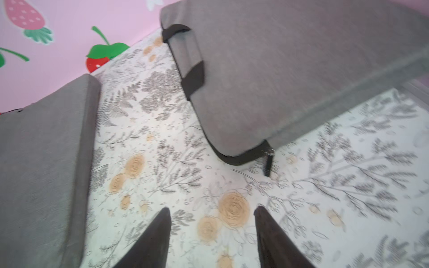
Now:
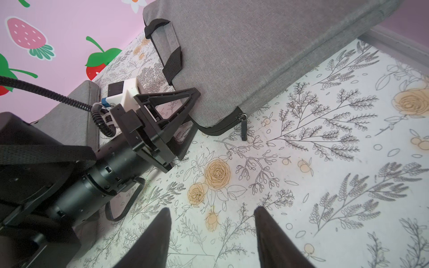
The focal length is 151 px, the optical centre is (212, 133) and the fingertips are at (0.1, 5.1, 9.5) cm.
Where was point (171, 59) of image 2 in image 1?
[192, 72]
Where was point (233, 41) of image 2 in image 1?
[264, 66]
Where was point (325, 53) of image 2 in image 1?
[362, 97]
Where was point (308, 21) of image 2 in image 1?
[348, 61]
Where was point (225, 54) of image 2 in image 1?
[253, 78]
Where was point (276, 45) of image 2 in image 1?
[312, 80]
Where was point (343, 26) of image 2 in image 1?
[385, 74]
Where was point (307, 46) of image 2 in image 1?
[346, 87]
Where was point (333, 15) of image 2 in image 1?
[375, 61]
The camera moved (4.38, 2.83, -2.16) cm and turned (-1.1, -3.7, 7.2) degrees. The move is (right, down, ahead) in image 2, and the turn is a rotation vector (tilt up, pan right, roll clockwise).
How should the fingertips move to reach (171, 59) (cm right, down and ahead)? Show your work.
In image 1: (192, 72)
Lens distortion: small
Without the rotation = (192, 72) rotated by (1.1, 3.7, -7.2) degrees = (194, 72)
Disparity in x = 194 - 171 = 23 px
Pixels from centre = 194 - 212 = -18 px
Depth = (focal length * move right - pixels from centre * move ahead) / disparity = (151 * 4.38 - (-18) * (-2.16)) / 23 = (661.38 - 38.88) / 23 = 622.5 / 23 = 27.1 cm
Right of the camera: about -7.3 cm
Down from the camera: about -12.3 cm
From the fingertips = (right, down, depth) - fingertips = (-7.3, -12.3, 27.1) - (0.1, 5.1, 9.5) = (-7.4, -17.4, 17.6) cm
Between the fingers? no
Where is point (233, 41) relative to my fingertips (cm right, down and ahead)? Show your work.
In image 1: (264, 66)
Lens distortion: small
Without the rotation = (264, 66) rotated by (1.1, 3.7, -7.2) degrees = (266, 54)
Disparity in x = 266 - 233 = 33 px
Pixels from centre = 266 - 212 = 54 px
Depth = (focal length * move right - pixels from centre * move ahead) / disparity = (151 * 4.38 - 54 * (-2.16)) / 33 = (661.38 - (-116.64)) / 33 = 778.02 / 33 = 23.6 cm
Right of the camera: about 3.4 cm
Down from the camera: about -13.5 cm
From the fingertips = (right, down, depth) - fingertips = (3.4, -13.5, 23.6) - (0.1, 5.1, 9.5) = (3.3, -18.6, 14.1) cm
Between the fingers? no
